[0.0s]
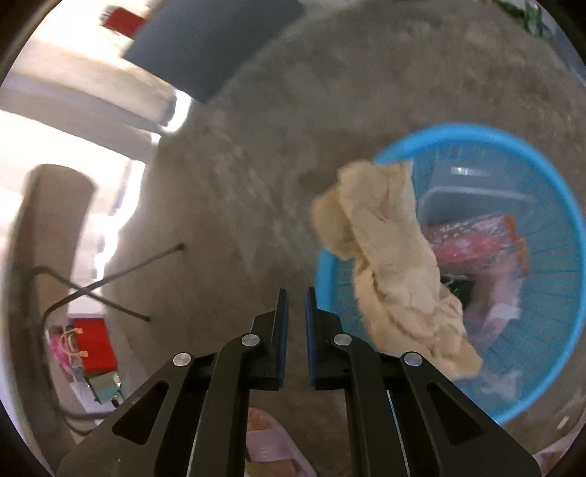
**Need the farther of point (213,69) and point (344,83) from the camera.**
Point (213,69).

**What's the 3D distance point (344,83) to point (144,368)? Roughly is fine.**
1116 mm.

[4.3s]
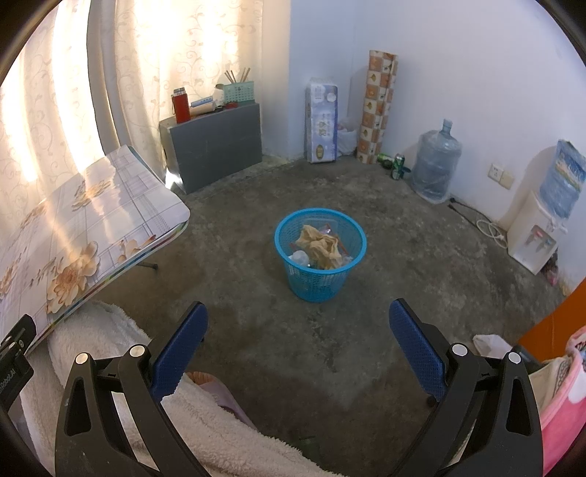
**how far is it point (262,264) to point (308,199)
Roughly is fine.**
442 mm.

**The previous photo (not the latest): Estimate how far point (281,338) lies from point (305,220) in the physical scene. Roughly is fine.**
319 mm.

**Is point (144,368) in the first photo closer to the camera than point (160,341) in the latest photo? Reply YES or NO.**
NO.

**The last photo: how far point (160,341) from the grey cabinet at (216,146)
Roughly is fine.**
1215 mm.

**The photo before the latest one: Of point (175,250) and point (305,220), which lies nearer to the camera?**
Point (305,220).

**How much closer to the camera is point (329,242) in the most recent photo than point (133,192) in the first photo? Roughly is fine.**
264 mm.

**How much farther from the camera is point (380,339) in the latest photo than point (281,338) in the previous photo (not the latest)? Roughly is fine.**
494 mm.

